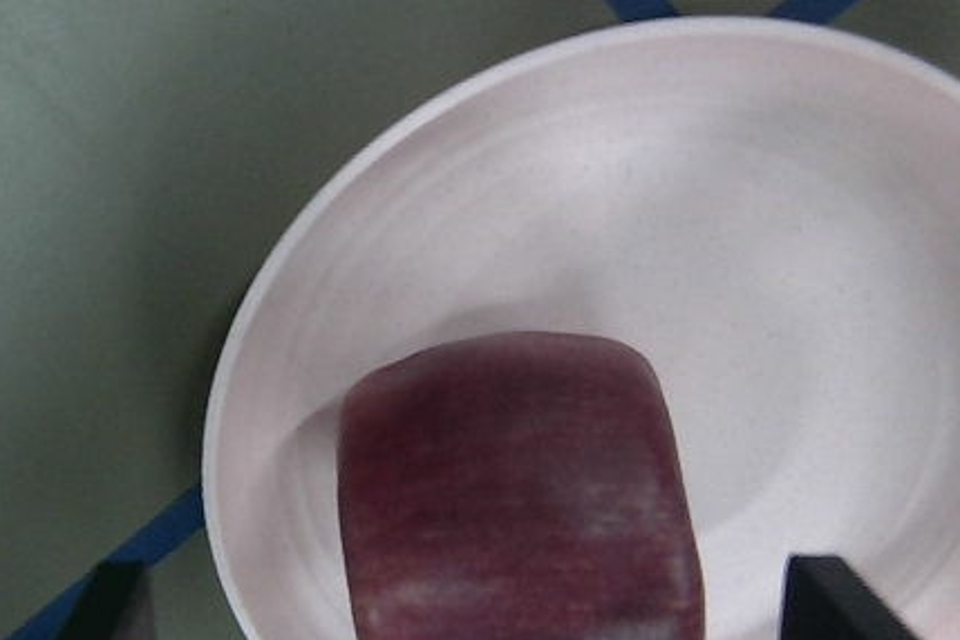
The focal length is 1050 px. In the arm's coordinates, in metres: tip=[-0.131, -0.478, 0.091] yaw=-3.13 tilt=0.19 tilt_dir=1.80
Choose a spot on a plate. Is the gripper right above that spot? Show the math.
Plate: pixel (833, 245)
Going straight down, the gripper lands at: (455, 538)
Offset right in the image ≈ 0.087 m
Offset up in the image ≈ 0.027 m
Image right, in the arm's axes = (cos(yaw), sin(yaw)) = (cos(-3.13), sin(-3.13)) = (-1.000, -0.012)
Image up, in the arm's axes = (-sin(yaw), cos(yaw)) = (0.012, -1.000)
Move = offset right × image right + offset up × image up = 0.087 × (-1.000, -0.012) + 0.027 × (0.012, -1.000) = (-0.087, -0.028) m
Goal = tip + move = (-0.131, -0.478) + (-0.087, -0.028) = (-0.218, -0.506) m
Length of the move = √((-0.087)² + (-0.028)²) = 0.091 m
Lined up (within 0.02 m)? 0.091 ≥ 0.02, so no
